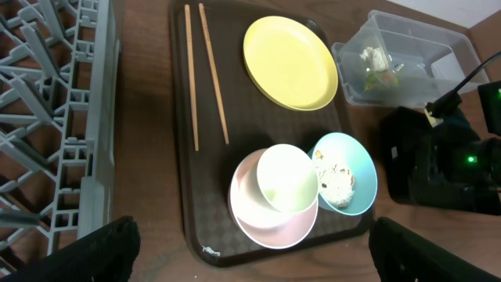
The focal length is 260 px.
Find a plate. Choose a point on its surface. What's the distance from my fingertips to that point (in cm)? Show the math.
Where the fingertips would meet: pixel (250, 231), depth ~ 9.5 cm
Plate: pixel (290, 61), depth ~ 45.1 cm
Ahead = object depth - fingertip depth = 45.1 - 9.5 = 35.6 cm
Right of the fingertips ~ 6.7 cm
Down from the fingertips ~ -17.6 cm
Distance = sqrt(ahead**2 + right**2 + down**2) = sqrt(35.6**2 + 6.7**2 + (-17.6)**2) = 40.3 cm
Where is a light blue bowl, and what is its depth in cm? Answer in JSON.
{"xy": [338, 146], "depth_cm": 40.8}
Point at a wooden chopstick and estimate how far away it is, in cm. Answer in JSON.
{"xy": [220, 108], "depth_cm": 36.5}
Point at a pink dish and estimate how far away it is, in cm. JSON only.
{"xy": [277, 230], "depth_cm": 31.5}
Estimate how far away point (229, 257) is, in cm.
30.9
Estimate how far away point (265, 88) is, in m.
0.409
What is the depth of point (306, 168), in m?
0.289
